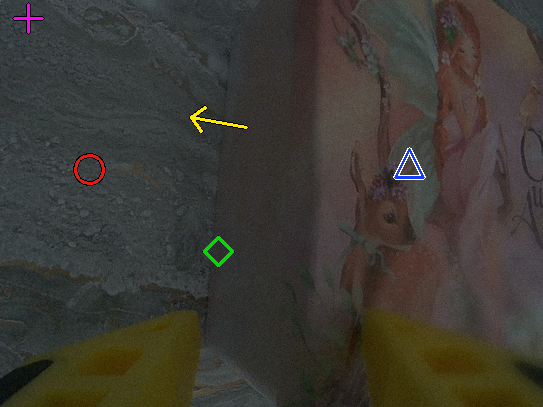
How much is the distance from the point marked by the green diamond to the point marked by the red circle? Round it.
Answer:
0.07 m.
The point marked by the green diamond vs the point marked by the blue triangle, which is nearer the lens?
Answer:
The point marked by the blue triangle.
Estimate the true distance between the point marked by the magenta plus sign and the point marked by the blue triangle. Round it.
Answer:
0.16 m.
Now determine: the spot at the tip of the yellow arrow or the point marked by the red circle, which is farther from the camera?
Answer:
The spot at the tip of the yellow arrow.
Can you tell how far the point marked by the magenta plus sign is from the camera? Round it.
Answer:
0.13 m.
